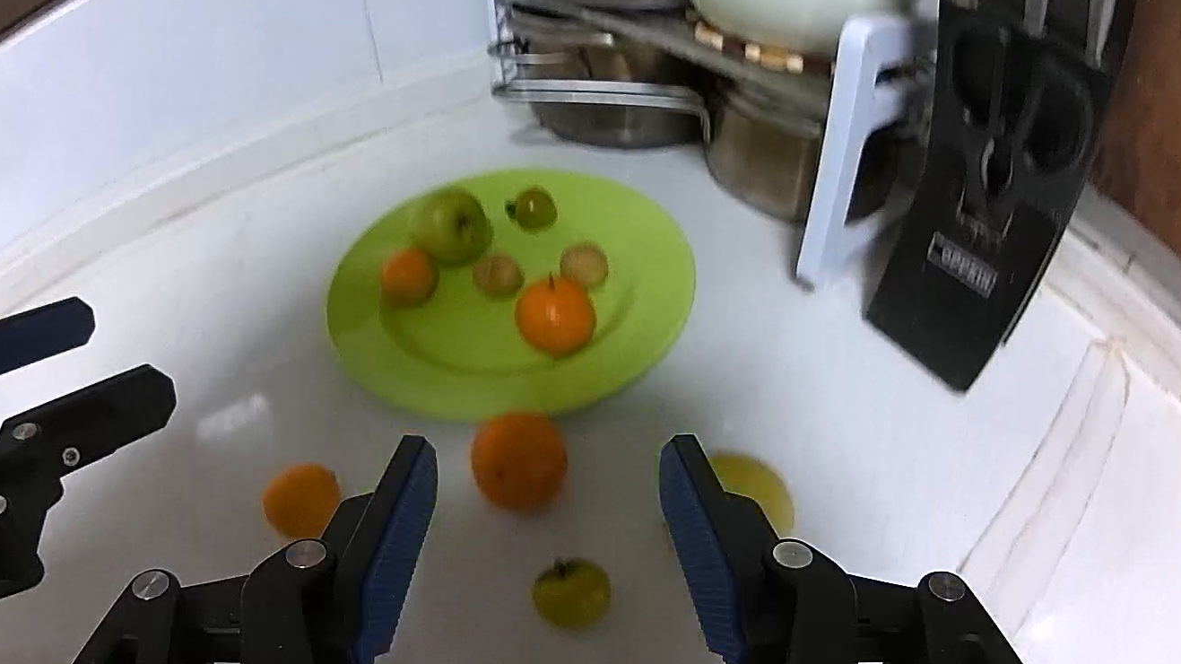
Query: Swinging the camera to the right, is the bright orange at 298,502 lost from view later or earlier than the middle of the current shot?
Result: earlier
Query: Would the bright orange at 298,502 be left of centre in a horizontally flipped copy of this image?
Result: no
